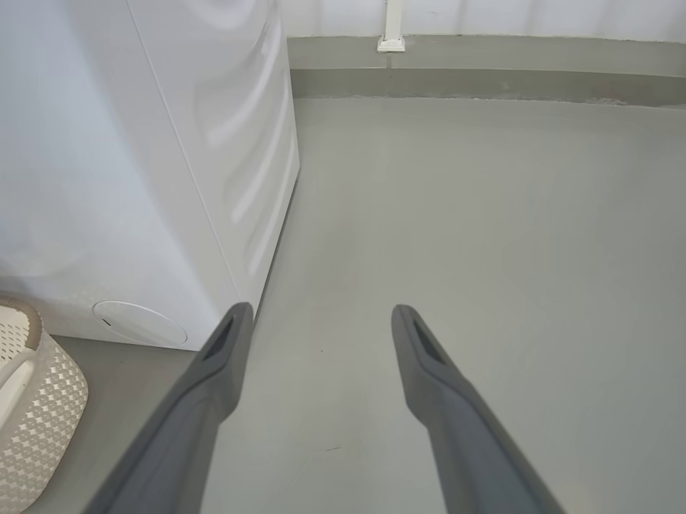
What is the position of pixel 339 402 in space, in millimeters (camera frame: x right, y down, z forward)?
(-5, 159, 384)

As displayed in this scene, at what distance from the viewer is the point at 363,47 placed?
84.1 cm

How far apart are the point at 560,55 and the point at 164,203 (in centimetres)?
90.8

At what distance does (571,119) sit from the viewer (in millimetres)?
726

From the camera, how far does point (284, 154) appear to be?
515 mm

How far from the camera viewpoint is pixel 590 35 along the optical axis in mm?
860

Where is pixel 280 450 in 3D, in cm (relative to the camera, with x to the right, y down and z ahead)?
(-6.4, 19.9, 35.5)

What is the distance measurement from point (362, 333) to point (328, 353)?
0.05m

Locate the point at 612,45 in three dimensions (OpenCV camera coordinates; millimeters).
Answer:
(616, -484, 820)

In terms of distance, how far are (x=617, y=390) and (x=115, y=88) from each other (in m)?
0.52

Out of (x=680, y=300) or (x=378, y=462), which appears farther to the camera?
(x=680, y=300)

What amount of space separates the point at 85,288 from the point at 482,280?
0.47 meters

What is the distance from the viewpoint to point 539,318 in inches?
17.45

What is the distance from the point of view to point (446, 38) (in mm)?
861

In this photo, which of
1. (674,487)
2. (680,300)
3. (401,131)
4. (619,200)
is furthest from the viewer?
(401,131)

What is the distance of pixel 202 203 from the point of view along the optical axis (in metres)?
0.28

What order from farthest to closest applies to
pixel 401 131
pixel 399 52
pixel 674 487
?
pixel 399 52
pixel 401 131
pixel 674 487

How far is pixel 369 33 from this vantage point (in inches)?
33.91

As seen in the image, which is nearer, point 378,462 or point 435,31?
point 378,462

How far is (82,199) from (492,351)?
0.43 meters

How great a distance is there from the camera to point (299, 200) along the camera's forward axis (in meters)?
0.59

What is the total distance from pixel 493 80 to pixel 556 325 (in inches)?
22.14

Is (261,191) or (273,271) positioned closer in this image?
(261,191)
